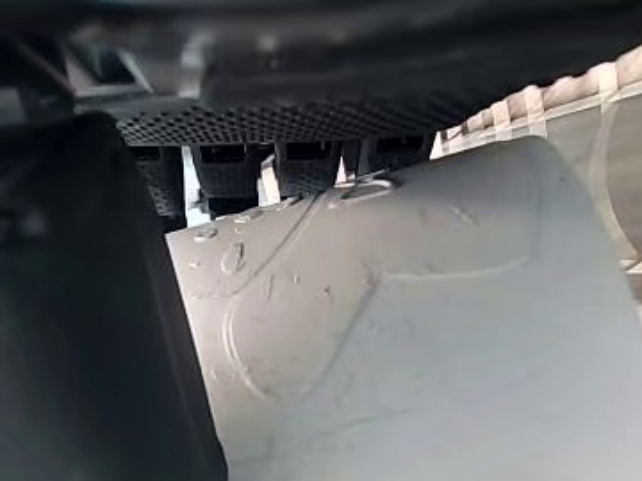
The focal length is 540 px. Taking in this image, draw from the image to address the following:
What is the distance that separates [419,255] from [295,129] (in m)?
0.028

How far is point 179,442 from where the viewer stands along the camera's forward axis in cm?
5.8

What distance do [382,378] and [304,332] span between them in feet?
0.044

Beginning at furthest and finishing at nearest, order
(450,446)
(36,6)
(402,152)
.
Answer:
(402,152) > (450,446) > (36,6)

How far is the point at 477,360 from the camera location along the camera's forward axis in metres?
0.078

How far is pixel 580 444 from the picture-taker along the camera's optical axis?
77 millimetres

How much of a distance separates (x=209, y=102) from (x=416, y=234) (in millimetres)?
41

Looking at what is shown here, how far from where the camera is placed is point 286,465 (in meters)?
0.076

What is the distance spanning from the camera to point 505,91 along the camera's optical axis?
6.7 centimetres

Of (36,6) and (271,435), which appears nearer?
(36,6)

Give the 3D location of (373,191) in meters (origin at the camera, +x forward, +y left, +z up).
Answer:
(0.094, -0.009, 0.008)

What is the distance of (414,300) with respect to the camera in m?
0.082

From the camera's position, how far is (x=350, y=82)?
0.058 meters

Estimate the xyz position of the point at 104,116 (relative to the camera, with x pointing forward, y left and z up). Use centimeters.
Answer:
(5.6, 2.3, 1.3)

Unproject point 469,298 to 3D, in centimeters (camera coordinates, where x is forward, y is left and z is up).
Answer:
(8.1, -2.2, -0.9)

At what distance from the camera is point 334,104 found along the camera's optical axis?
76 mm

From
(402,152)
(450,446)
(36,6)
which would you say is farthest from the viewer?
(402,152)

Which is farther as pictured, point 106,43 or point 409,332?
point 409,332

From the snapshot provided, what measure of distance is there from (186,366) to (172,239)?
42 millimetres

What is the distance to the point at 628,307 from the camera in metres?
0.080

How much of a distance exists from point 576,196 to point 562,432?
0.114 feet

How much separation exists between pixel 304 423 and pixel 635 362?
0.046m

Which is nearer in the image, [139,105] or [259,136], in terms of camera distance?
[139,105]
